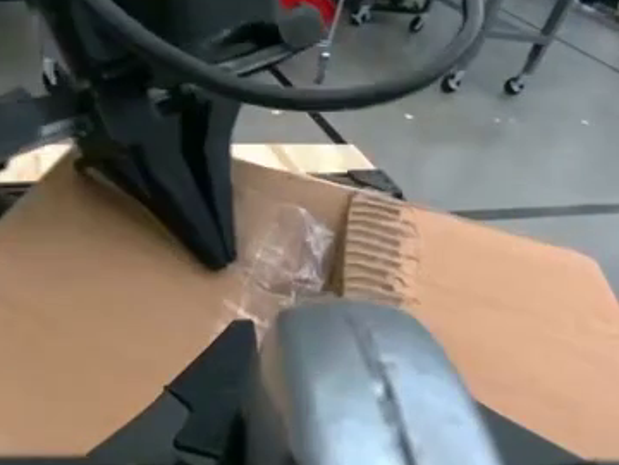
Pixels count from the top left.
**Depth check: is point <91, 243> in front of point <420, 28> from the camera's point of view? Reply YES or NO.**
YES

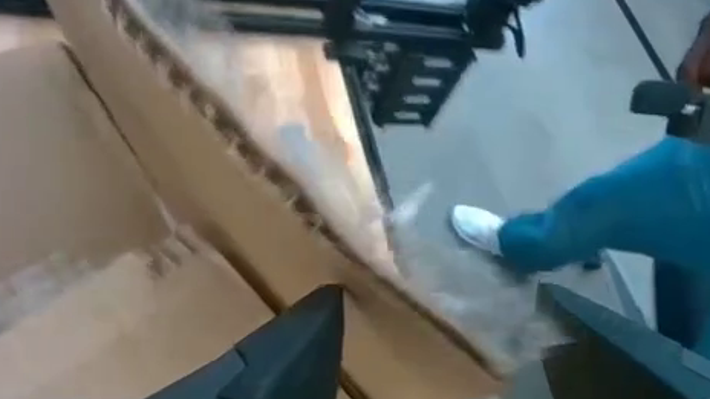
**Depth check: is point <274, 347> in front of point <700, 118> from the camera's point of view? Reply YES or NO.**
YES

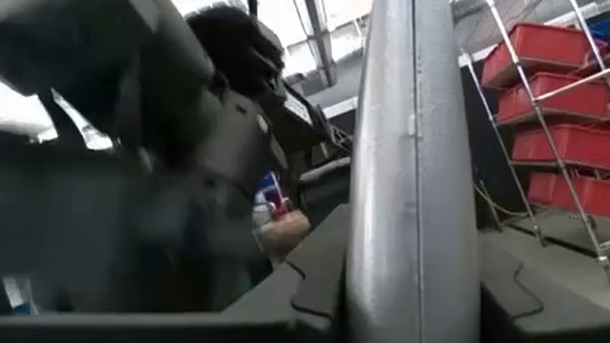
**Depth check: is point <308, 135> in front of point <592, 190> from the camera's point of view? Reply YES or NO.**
YES

